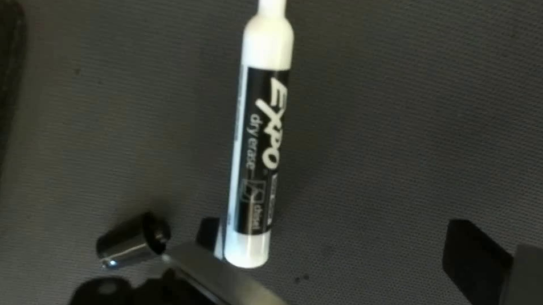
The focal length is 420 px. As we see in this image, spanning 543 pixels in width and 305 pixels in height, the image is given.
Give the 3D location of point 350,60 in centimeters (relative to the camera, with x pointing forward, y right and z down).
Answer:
(15.7, 2.9, -3.4)

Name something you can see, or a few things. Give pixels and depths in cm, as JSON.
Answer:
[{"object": "white marker", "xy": [260, 133], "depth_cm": 14.9}, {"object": "small black cap", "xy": [134, 240], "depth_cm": 16.4}]

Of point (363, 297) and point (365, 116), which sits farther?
point (363, 297)

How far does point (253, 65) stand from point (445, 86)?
2.92 inches

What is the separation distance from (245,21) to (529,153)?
125mm

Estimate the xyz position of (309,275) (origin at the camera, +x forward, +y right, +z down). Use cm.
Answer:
(19.2, 1.7, 5.7)

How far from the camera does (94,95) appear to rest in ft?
0.515

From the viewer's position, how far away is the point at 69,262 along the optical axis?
7.23 inches

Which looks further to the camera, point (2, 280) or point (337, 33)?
point (2, 280)

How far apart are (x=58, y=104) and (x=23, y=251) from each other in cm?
7.3

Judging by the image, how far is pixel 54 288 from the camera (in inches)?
7.42

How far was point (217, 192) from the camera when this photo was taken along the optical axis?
17.4 centimetres

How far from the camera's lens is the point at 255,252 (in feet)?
0.544

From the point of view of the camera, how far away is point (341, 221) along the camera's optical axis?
0.599 feet

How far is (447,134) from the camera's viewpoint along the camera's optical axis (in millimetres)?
169

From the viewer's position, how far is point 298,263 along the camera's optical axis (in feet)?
0.622

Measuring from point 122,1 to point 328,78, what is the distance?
0.256ft
